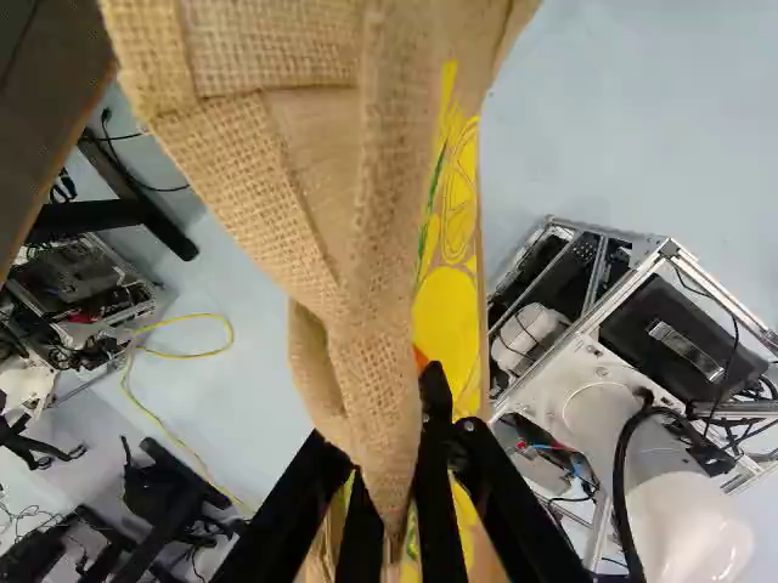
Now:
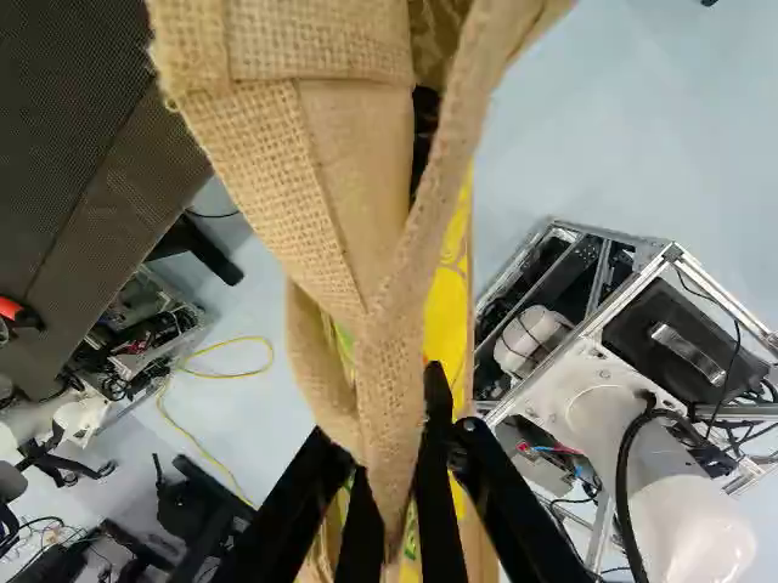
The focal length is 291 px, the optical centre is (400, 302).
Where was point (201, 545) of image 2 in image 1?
[165, 529]
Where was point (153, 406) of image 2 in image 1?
[118, 386]
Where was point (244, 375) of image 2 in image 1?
[205, 355]
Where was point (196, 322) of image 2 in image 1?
[150, 297]
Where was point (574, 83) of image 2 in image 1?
[519, 47]
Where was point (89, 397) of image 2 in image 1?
[36, 365]
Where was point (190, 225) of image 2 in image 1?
[141, 197]
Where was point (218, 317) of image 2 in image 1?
[175, 295]
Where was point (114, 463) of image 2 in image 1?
[86, 445]
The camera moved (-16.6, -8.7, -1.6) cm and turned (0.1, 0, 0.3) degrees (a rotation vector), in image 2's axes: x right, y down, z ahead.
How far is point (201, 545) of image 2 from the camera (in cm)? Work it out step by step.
Same point in image 1: (165, 529)
Lens distortion: too large to triangulate
Estimated depth ≈ 133.5 cm
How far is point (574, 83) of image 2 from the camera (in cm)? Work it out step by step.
Same point in image 1: (519, 47)
Lens distortion: small
Corrected for the turn = (519, 47) rotated by (-0.1, 0, -0.3) degrees = (517, 47)
Parallax in x = 517 - 574 = -57 px
Pixels from centre = 517 - 400 = 117 px
Depth = (focal length · move right - pixels from centre · move ahead) / parallax = (291 · (-16.6) - 117 · (-1.6)) / (-57) = (-4830.6 - (-187.2)) / (-57) = -4643.4 / (-57) = 81.5 cm
